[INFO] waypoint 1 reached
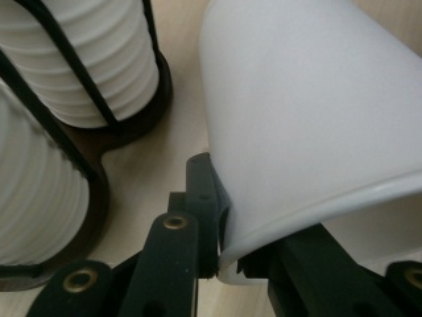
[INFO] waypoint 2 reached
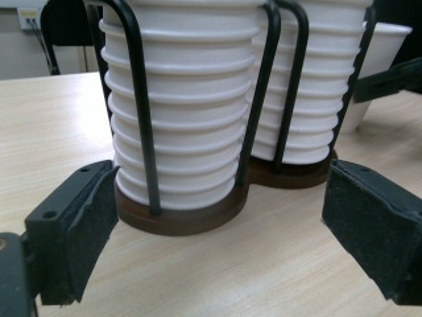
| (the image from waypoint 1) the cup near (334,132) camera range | 0.068 meters. |
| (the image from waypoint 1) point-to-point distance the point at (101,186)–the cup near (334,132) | 0.158 meters. |
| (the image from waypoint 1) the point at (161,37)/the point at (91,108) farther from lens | The point at (161,37). |
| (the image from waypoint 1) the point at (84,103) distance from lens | 0.167 meters. |
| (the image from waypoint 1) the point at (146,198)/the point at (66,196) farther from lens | The point at (146,198). |
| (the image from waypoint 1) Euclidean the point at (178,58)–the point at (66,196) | 0.147 meters. |
